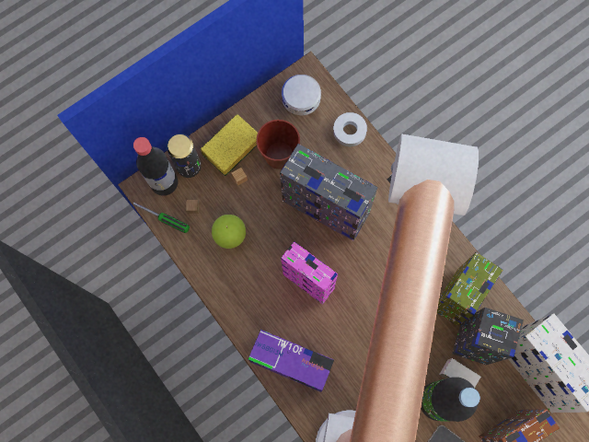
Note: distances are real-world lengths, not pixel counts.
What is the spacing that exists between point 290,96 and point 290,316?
471mm

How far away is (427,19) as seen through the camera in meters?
2.564

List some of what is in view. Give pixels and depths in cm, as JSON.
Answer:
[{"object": "can", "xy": [184, 155], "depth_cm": 149.3}]

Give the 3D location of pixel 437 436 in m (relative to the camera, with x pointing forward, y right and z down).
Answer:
(1.472, 0.279, 0.419)

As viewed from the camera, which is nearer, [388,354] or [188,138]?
[388,354]

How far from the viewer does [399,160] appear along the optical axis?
1057 millimetres

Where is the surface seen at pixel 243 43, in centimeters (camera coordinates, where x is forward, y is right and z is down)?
(155.0, -10.5, -36.4)

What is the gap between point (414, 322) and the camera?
37.81 inches

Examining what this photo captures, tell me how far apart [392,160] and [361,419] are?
80.7 centimetres

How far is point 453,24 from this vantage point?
8.393 ft

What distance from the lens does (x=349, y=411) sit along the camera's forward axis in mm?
1463

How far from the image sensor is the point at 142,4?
2593mm

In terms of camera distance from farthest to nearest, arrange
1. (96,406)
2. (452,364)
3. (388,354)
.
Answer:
(452,364) > (96,406) > (388,354)

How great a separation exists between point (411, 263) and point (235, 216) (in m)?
0.617

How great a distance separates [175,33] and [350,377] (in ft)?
4.949

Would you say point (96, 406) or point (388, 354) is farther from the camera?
point (96, 406)

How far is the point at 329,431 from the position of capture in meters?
1.278

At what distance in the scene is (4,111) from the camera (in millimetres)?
2500
